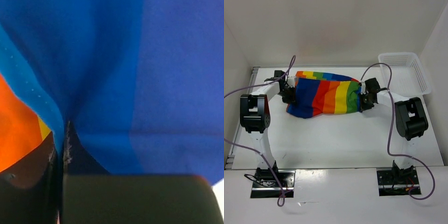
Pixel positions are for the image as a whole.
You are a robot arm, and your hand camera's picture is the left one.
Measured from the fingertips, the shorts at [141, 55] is 6.0 centimeters away.
